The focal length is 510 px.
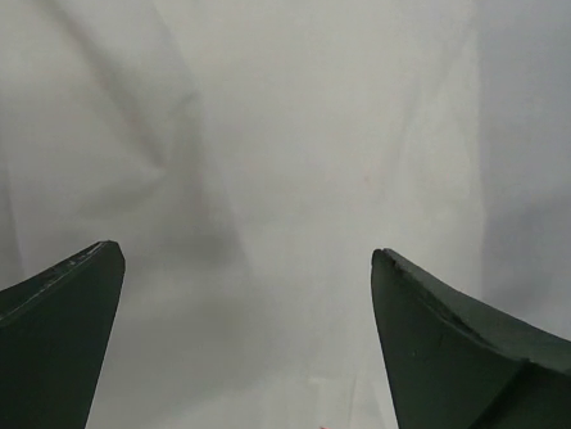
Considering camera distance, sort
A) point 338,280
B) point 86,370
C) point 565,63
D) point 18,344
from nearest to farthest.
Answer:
point 18,344 → point 86,370 → point 338,280 → point 565,63

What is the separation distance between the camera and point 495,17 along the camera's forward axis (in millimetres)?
321

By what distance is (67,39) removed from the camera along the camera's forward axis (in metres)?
0.188

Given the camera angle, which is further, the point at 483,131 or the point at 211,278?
the point at 483,131

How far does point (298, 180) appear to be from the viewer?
25.2 cm

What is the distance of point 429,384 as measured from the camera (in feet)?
0.329

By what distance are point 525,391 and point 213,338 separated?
0.603 ft

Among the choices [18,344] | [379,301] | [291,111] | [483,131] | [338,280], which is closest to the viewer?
[18,344]

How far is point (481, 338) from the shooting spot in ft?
0.273

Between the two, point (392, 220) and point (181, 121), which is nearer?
point (181, 121)

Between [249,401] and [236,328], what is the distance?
38mm

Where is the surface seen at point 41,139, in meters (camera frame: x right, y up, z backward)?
(-0.093, 0.029, -0.186)

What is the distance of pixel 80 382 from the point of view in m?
0.118

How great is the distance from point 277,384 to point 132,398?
0.241 feet

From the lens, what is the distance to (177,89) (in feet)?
0.700

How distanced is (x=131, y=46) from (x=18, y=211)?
79 millimetres

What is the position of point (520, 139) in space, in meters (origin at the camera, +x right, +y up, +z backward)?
(0.158, 0.051, -0.345)

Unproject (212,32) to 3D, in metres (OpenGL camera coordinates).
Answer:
(-0.032, 0.080, -0.220)

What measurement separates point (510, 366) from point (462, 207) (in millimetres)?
264

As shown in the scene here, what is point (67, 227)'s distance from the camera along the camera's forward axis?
0.195 m

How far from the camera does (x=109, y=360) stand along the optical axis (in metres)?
0.208

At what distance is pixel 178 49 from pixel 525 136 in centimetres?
25.0

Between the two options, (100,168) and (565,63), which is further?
(565,63)
